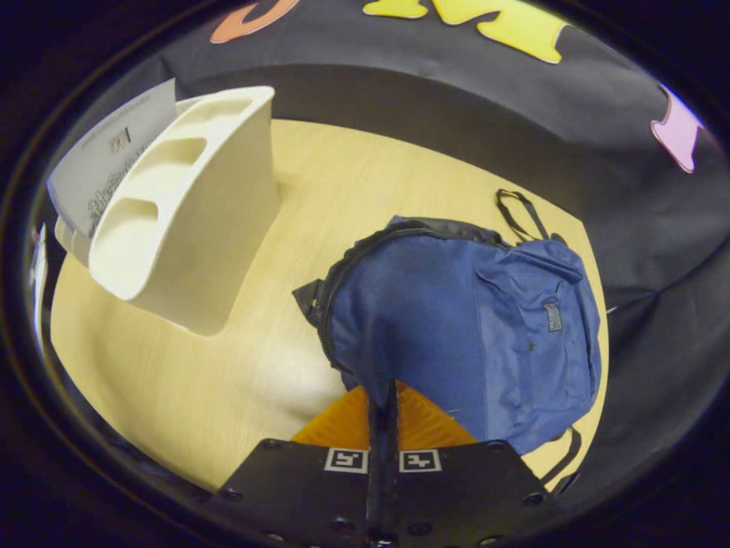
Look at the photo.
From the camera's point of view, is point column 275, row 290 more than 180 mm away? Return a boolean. true
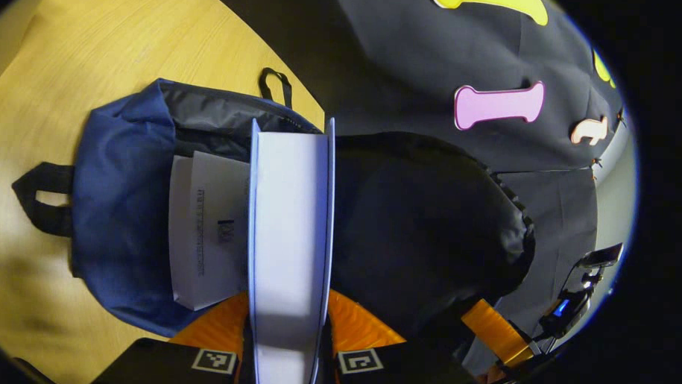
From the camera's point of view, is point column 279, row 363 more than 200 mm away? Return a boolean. false
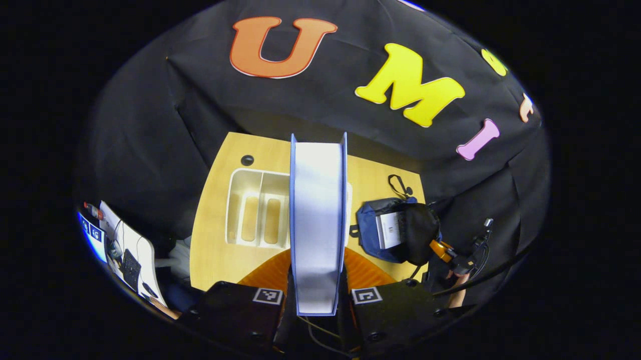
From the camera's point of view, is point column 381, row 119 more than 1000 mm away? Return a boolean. false
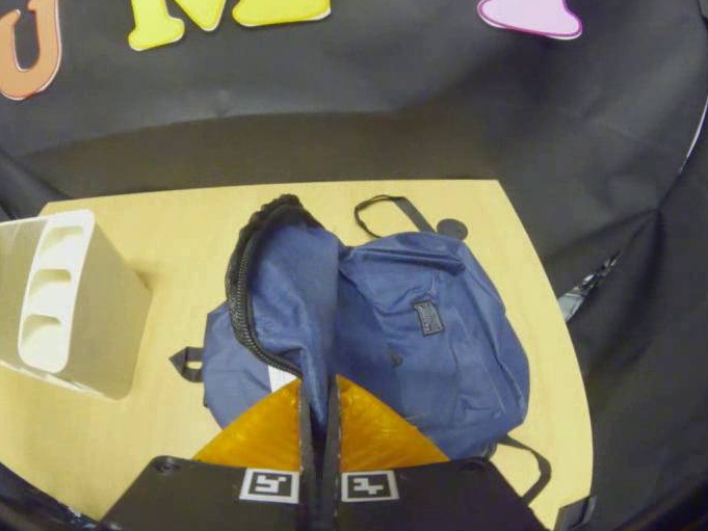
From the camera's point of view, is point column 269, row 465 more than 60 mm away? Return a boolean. true
